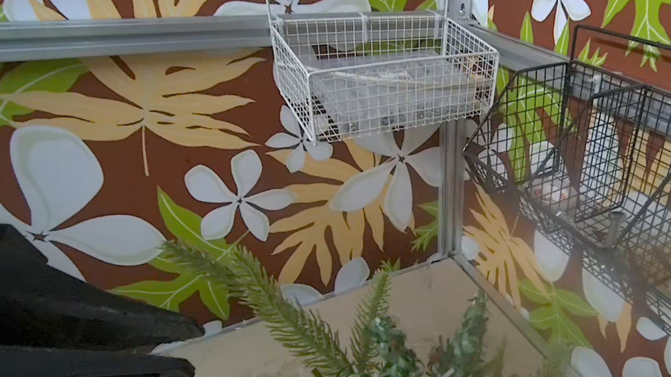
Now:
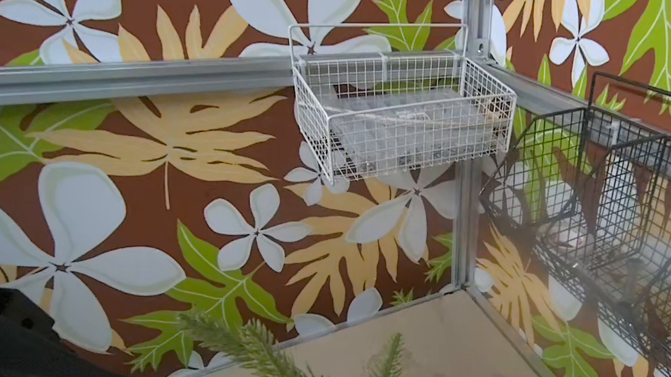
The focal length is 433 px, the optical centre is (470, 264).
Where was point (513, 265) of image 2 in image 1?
[499, 230]
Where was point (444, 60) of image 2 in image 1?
[425, 21]
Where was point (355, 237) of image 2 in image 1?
[340, 205]
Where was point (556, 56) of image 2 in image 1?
[538, 13]
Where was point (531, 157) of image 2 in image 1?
[513, 114]
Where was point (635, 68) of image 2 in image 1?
[617, 20]
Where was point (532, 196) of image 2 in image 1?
[516, 159]
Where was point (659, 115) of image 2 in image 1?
[640, 68]
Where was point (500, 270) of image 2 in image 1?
[486, 236]
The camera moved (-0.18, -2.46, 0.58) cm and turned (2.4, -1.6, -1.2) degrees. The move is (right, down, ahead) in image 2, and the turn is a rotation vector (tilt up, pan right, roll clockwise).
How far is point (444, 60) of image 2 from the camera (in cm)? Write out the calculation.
Same point in image 1: (425, 21)
Lens distortion: small, but non-square pixels can throw off triangulation
Depth by eye: about 67.2 cm
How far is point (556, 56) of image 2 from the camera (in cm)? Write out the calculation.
Same point in image 1: (538, 13)
Lens distortion: small, but non-square pixels can throw off triangulation
Depth by eye: about 56.0 cm
